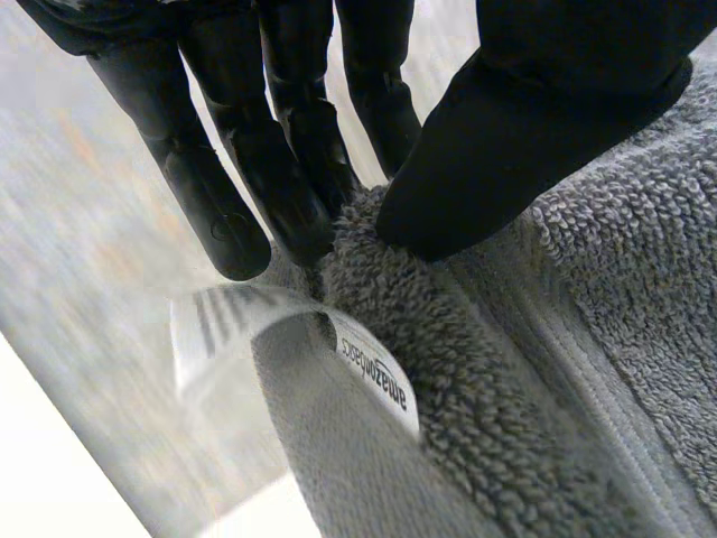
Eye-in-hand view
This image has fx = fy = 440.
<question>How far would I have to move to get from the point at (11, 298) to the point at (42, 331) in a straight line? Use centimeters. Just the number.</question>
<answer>5.9</answer>
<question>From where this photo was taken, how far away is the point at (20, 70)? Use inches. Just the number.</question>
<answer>23.2</answer>
